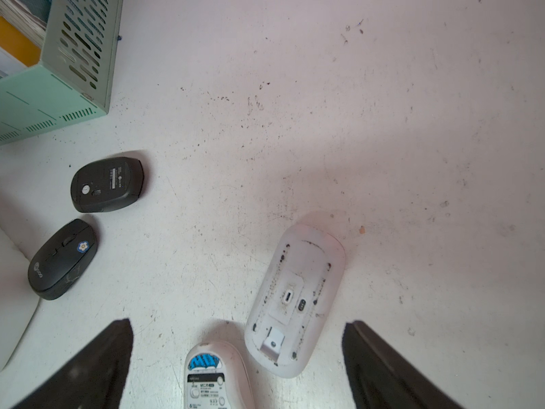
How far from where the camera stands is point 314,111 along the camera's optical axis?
244 mm

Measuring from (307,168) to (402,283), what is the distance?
11.9 centimetres

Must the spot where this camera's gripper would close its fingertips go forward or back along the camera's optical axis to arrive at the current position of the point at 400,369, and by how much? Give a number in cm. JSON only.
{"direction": "back", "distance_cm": 2.0}

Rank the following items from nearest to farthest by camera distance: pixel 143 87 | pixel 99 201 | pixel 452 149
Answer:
pixel 452 149 → pixel 99 201 → pixel 143 87

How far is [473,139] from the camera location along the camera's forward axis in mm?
212

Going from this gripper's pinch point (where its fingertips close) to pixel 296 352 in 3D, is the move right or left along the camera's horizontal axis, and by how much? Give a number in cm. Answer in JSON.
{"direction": "right", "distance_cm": 3.0}

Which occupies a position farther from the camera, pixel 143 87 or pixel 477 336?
pixel 143 87

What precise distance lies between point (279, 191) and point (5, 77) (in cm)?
34.7

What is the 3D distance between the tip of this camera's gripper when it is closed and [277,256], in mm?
102

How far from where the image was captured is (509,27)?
0.746 feet

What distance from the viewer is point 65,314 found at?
9.69 inches

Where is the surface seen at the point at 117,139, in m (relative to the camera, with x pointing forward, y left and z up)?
(0.291, 0.215, 0.084)

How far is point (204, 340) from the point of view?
0.214 meters

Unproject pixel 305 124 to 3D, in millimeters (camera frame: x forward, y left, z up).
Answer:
(243, -32, 77)

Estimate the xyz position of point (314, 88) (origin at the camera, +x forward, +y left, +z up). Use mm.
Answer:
(250, -43, 114)

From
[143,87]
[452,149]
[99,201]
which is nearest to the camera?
[452,149]

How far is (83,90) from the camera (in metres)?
0.271

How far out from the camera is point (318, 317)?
180 mm

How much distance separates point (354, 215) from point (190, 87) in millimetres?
243

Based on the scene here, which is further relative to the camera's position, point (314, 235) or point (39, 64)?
point (39, 64)

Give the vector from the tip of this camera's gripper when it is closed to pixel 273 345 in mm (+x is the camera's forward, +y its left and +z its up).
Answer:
(88, -12, -53)

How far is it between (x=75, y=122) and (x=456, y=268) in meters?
0.481

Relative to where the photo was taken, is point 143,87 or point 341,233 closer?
point 341,233

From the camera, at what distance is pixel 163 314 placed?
0.226 metres

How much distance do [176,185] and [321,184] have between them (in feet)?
0.531

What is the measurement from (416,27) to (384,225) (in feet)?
0.610

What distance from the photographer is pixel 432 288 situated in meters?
0.193
